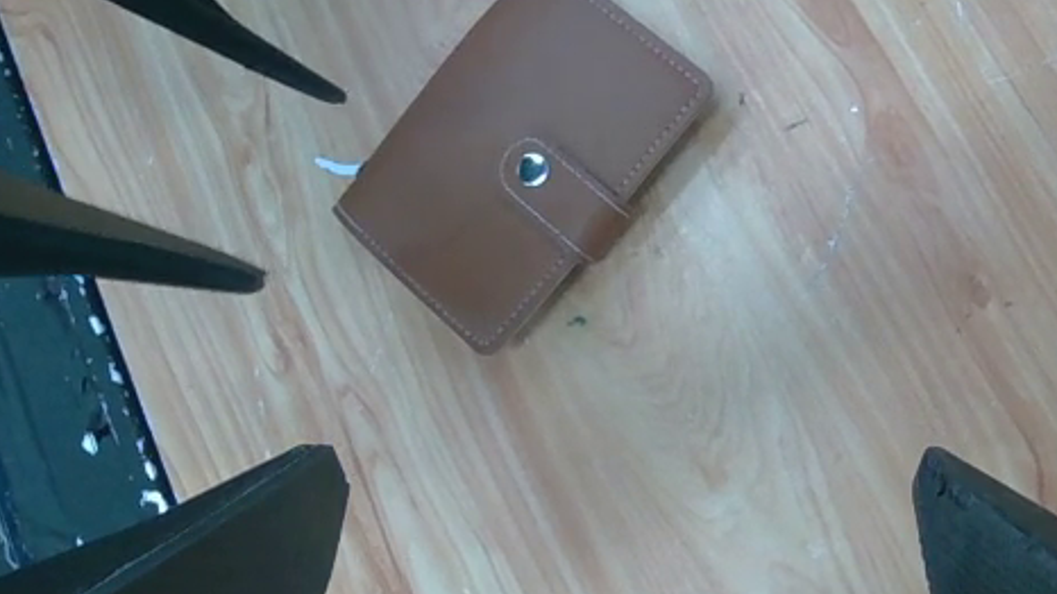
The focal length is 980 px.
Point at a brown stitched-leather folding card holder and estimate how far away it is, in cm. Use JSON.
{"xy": [561, 103], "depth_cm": 28.9}
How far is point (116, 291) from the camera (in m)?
0.35
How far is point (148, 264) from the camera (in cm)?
19.8
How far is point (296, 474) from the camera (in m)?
0.13
